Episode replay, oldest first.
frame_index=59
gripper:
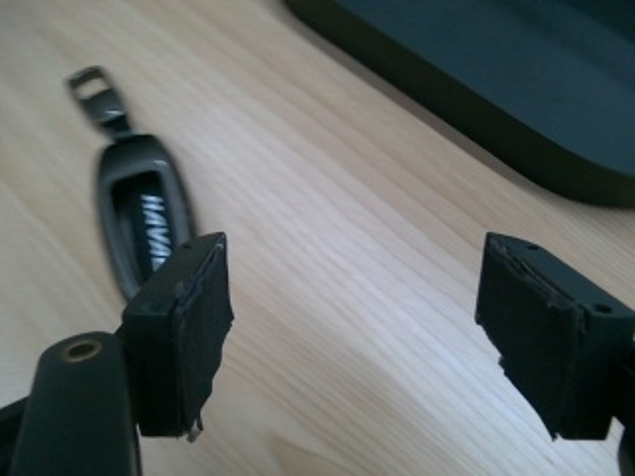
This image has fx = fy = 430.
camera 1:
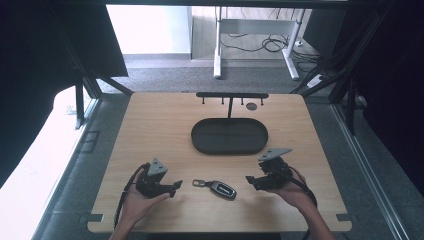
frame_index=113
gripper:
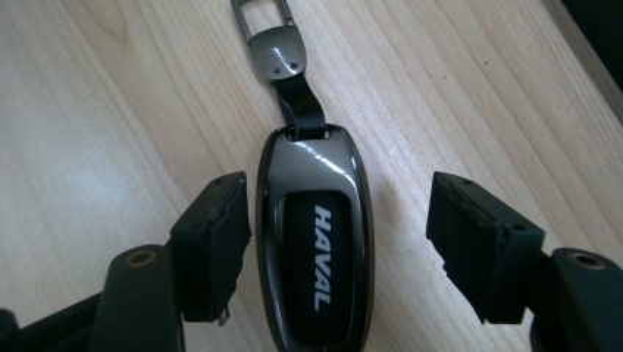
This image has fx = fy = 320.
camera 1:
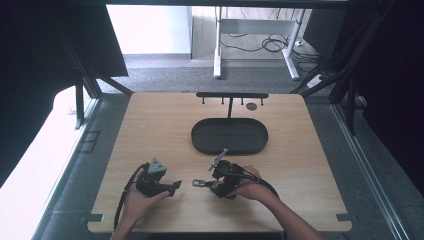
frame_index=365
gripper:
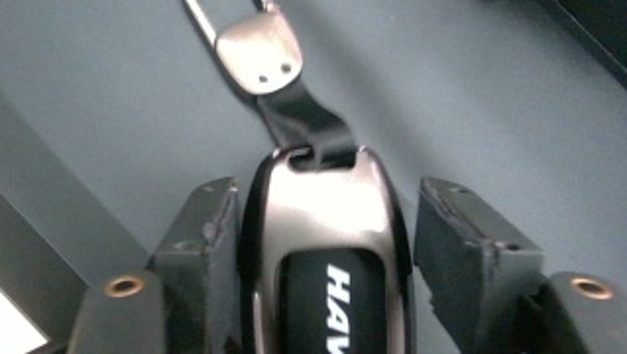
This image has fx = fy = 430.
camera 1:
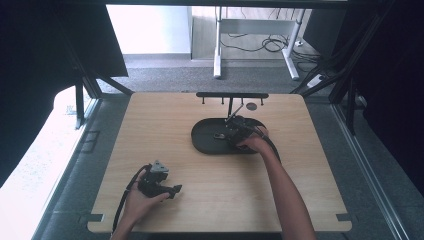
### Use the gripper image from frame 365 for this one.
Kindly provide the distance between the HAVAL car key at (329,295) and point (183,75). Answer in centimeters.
7.3 cm.

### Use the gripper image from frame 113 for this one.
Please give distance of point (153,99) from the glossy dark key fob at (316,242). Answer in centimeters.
8.7 cm.

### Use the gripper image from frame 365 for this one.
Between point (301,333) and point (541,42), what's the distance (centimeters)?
10.8 cm.

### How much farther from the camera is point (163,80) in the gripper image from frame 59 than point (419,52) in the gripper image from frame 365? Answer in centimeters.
11.0 cm.

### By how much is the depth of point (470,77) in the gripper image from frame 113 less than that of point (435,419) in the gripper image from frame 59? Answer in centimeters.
4.1 cm.

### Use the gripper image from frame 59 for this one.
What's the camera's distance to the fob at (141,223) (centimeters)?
18.9 cm.

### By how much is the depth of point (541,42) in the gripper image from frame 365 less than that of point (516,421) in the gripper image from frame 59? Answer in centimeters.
4.3 cm.

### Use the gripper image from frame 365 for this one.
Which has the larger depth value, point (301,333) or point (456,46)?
Point (456,46).

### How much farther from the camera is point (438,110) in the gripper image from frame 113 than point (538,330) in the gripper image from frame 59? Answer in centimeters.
5.5 cm.

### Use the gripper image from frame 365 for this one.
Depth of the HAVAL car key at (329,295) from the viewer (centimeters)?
8.4 cm.

